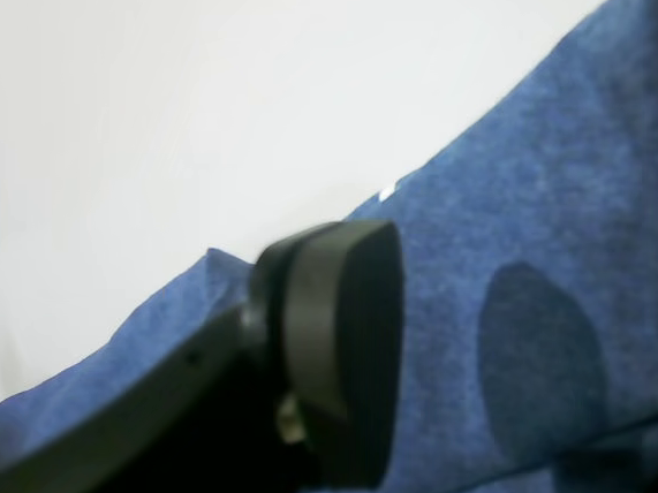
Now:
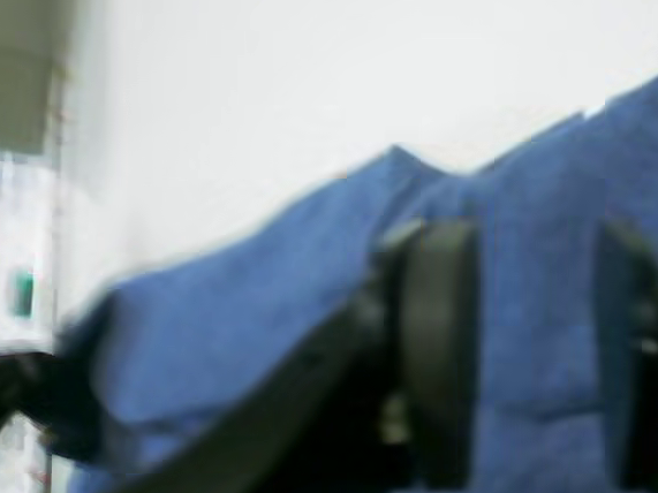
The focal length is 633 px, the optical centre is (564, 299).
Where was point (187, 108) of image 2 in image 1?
[32, 220]
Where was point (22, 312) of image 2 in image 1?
out of view
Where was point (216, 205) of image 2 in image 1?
[77, 318]
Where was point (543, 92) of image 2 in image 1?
[351, 161]
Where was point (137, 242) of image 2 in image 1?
[13, 366]
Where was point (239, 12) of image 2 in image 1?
[62, 113]
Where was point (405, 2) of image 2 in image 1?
[211, 84]
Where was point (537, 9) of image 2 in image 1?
[330, 77]
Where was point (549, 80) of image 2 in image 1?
[354, 147]
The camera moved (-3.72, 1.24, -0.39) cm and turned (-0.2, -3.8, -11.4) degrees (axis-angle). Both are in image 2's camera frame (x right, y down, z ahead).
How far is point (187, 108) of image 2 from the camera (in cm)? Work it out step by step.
Same point in image 1: (32, 220)
Lens distortion: small
Without the rotation = (32, 220) rotated by (0.2, 3.8, 11.4) degrees = (124, 127)
Disparity in x = 124 - 187 = -63 px
Pixels from centre = 124 - 564 = -440 px
Depth = (focal length · move right - pixels from centre · move ahead) / disparity = (633 · (-3.72) - (-440) · (-0.39)) / (-63) = (-2354.76 - 171.6) / (-63) = -2526.36 / (-63) = 40.1 cm
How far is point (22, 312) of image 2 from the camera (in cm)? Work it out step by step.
Same point in image 1: out of view, so can't triangulate
Estimated depth ≈ 59.3 cm
